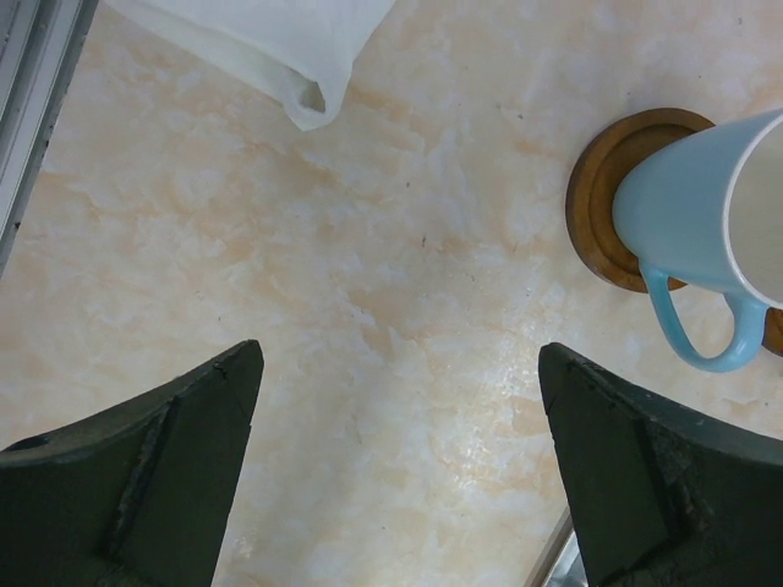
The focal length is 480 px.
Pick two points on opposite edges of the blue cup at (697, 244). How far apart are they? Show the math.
Actual size ≈ 10.9 cm
Opposite edges: (697, 133), (697, 367)
Size in pixels = 367 - 133 = 234 px
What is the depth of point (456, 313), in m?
0.294
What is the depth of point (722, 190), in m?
0.184
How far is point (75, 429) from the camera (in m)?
0.083
